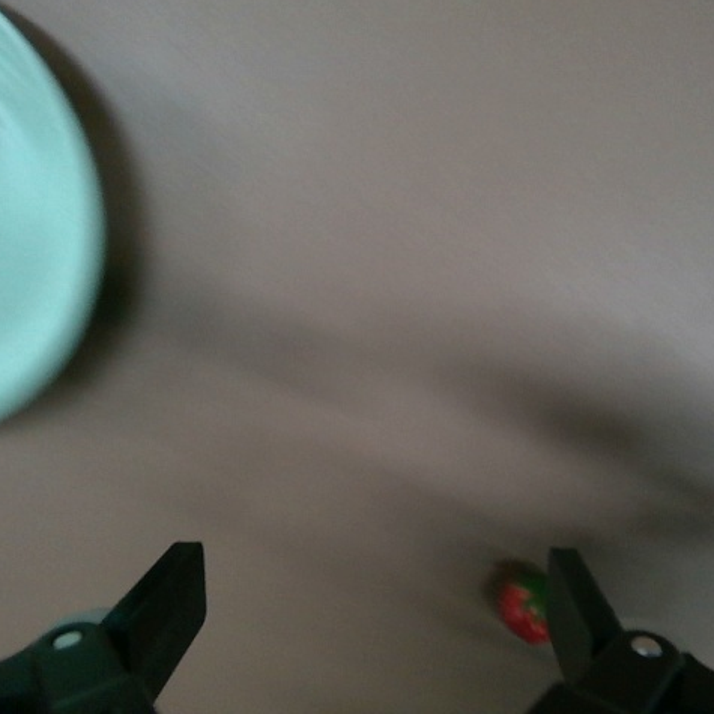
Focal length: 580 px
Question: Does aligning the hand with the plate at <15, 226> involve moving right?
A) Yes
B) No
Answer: B

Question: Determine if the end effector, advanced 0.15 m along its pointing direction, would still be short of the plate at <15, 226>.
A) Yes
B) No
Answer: B

